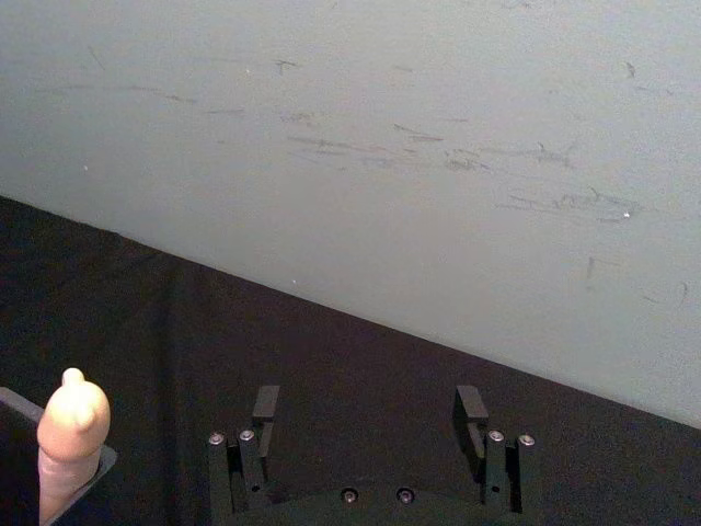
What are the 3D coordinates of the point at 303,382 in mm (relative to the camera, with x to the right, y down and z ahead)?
(-35, 95, 342)

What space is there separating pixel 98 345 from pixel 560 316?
0.381 m

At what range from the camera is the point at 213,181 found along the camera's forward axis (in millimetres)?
437

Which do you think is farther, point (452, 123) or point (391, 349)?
point (391, 349)

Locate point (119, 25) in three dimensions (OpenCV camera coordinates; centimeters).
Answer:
(-21.5, -22.4, 40.3)

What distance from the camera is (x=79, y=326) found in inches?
14.80

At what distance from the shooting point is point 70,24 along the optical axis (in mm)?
425

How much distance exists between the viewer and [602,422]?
0.327 meters

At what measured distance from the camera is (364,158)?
361 millimetres

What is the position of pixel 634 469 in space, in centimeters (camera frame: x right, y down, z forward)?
(19.8, 14.2, 29.5)

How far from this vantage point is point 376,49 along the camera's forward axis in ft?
1.049

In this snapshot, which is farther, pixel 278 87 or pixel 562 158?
pixel 278 87

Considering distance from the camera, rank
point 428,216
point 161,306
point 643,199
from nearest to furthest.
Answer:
point 643,199, point 428,216, point 161,306

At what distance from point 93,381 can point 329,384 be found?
0.179 m

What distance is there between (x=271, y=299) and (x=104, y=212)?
10.33 inches

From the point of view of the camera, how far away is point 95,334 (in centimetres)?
36.8

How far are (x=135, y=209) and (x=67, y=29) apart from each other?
0.625ft

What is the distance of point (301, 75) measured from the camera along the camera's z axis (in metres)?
0.352

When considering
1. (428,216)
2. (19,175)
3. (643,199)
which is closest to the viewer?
(643,199)

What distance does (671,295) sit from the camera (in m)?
0.307

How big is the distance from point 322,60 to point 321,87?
0.020 meters

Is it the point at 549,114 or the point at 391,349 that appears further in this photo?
the point at 391,349

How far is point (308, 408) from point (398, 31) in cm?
28.3
